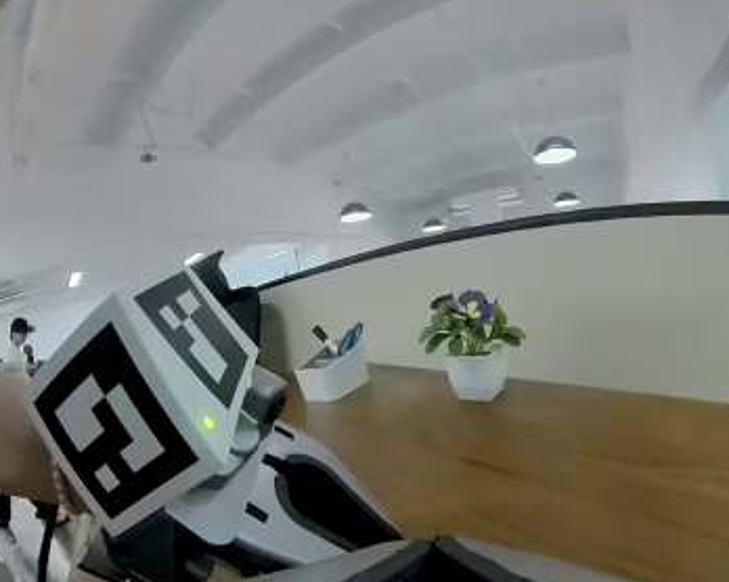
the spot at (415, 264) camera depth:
76.7 centimetres
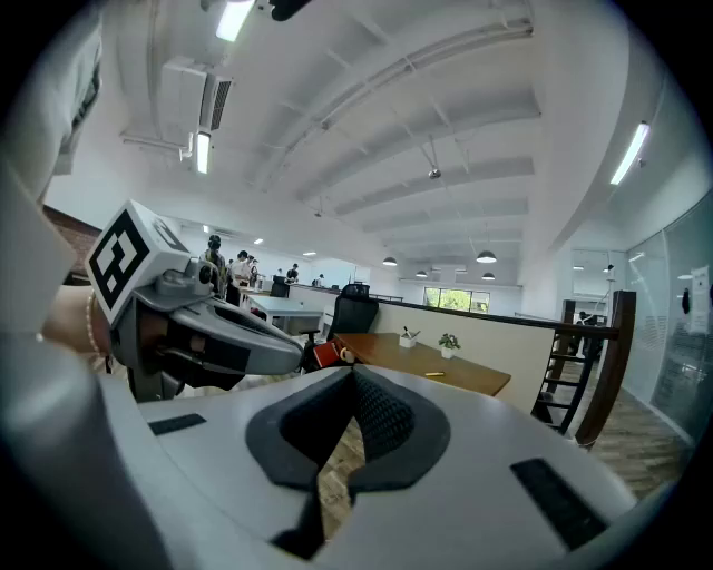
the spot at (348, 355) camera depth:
131.1 centimetres
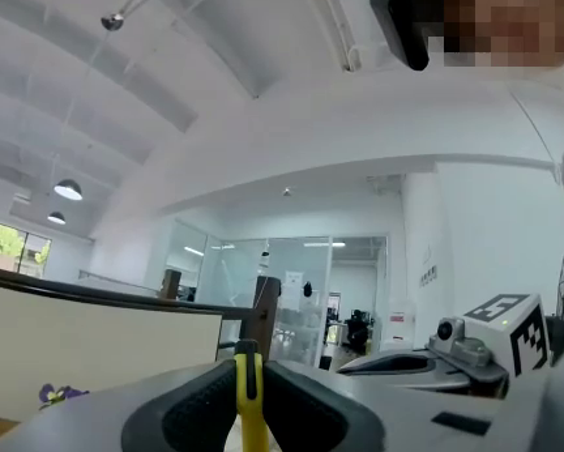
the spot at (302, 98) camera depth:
206.1 centimetres
